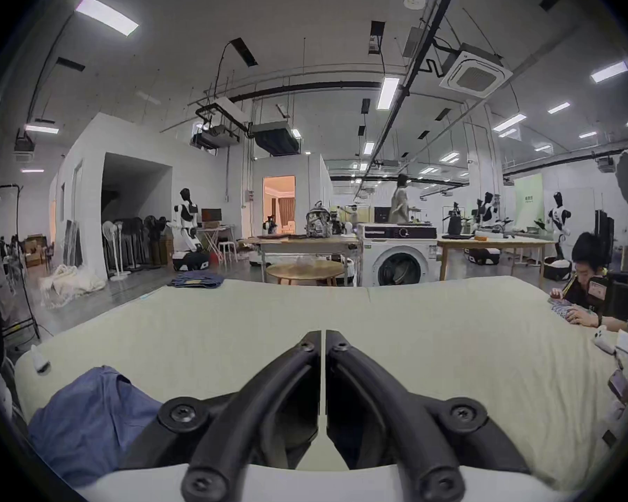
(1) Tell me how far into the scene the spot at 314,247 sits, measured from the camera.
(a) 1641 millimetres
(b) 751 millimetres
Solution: (a)
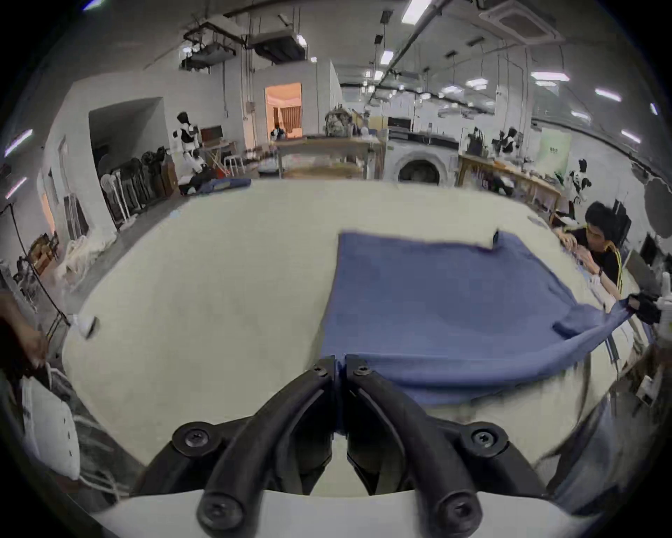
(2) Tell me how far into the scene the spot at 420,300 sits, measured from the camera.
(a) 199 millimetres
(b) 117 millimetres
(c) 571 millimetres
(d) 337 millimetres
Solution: (d)
